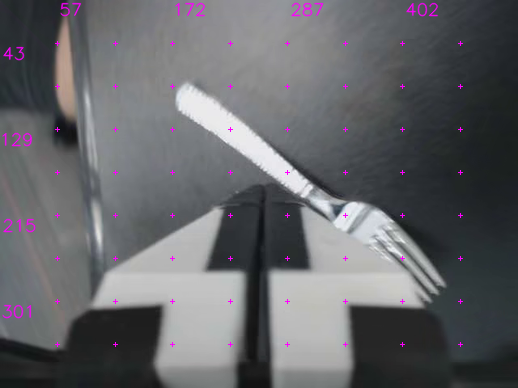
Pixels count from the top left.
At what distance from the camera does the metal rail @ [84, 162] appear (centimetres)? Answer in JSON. {"value_cm": 36.5}
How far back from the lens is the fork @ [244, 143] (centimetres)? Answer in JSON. {"value_cm": 30.3}
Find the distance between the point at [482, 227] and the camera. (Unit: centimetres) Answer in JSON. {"value_cm": 25.3}
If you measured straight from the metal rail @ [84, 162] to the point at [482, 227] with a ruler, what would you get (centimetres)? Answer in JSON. {"value_cm": 26.1}
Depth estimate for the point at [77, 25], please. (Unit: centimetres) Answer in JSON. {"value_cm": 34.8}
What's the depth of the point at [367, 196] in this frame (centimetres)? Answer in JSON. {"value_cm": 27.5}
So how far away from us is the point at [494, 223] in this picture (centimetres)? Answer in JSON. {"value_cm": 25.0}
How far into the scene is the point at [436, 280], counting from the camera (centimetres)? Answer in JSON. {"value_cm": 26.6}
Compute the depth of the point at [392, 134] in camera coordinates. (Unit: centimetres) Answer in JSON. {"value_cm": 26.4}
